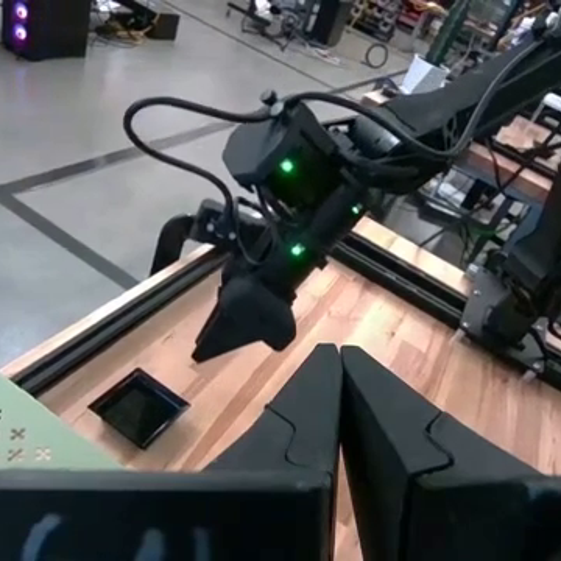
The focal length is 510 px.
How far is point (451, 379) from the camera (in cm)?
63.2
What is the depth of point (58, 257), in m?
1.816
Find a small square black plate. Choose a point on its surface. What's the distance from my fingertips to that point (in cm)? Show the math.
Where the fingertips would meet: at (346, 373), depth ≈ 11.0 cm
Small square black plate: at (137, 407), depth ≈ 43.9 cm
Forward = object depth - fingertip depth = 43.9 - 11.0 = 32.9 cm
Right of the fingertips ≈ -15.0 cm
Down from the fingertips ≈ 8.8 cm
Total distance = √(forward² + right² + down²) = √(32.9² + (-15.0)² + 8.8²) = 37.2 cm
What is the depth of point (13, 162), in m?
2.185
